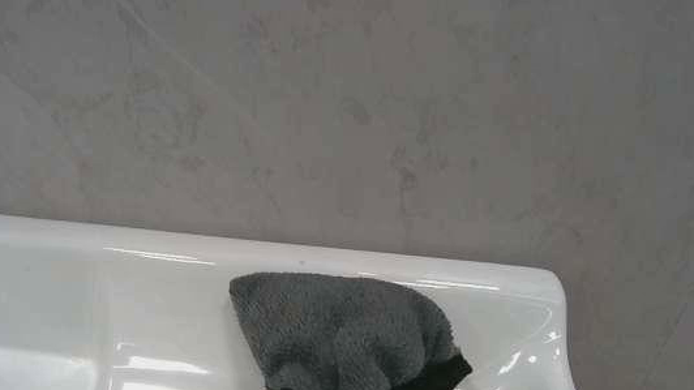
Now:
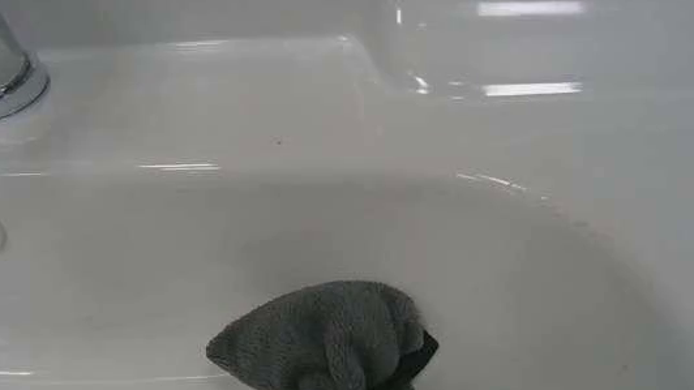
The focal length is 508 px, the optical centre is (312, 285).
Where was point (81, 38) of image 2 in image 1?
out of view
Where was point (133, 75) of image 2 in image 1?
out of view
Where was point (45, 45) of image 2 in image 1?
out of view
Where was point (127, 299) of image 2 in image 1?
out of view
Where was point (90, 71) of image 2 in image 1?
out of view
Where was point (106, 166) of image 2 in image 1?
out of view
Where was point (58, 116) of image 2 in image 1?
out of view
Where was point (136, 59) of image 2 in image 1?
out of view
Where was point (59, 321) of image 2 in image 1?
out of view
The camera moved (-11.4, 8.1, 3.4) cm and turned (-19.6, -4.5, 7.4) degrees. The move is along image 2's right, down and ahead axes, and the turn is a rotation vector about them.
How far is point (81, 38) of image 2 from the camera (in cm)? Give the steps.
Match in image 1: out of view, so can't triangulate
Estimated depth: about 23.8 cm
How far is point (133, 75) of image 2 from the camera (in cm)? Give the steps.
Match in image 1: out of view, so can't triangulate
Estimated depth: about 22.9 cm
